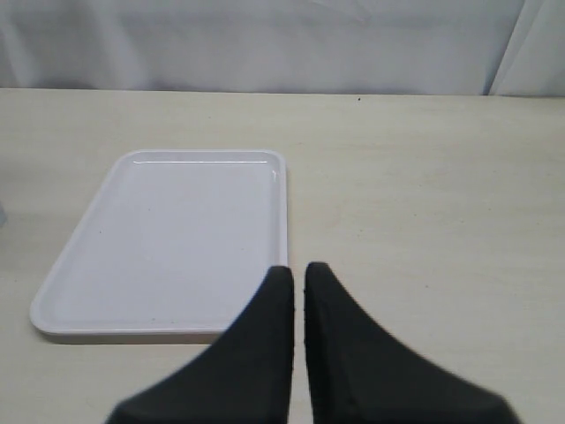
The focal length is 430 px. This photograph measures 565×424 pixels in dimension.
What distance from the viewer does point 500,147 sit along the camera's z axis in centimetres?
59.7

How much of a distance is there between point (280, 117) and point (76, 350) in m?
0.44

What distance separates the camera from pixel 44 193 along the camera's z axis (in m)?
0.48

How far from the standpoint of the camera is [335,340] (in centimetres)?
7.6

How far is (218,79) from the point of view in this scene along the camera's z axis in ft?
2.42

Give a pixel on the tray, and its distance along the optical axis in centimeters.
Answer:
(169, 229), 43.7 centimeters

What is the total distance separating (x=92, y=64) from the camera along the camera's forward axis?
72.6cm

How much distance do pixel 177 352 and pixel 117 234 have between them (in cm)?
15.4

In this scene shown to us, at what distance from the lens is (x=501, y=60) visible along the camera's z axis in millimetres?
697

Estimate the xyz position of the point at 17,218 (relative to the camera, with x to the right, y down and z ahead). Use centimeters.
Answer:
(-26.8, 2.6, 44.7)

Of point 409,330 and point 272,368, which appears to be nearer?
point 272,368

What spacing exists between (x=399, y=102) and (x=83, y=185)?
499mm

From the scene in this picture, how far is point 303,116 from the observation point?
2.219ft

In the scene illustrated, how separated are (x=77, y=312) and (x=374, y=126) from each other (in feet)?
1.53

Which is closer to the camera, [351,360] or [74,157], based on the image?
[351,360]

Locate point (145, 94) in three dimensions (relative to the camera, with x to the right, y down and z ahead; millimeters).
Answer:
(-228, -164, 731)

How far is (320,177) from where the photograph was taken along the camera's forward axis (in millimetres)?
525

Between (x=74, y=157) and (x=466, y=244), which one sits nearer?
(x=466, y=244)
